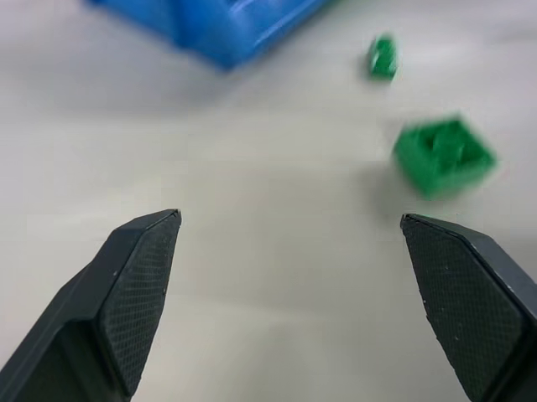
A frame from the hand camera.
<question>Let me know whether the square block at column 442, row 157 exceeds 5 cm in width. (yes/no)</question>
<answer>No.</answer>
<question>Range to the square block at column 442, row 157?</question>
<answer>159 mm.</answer>
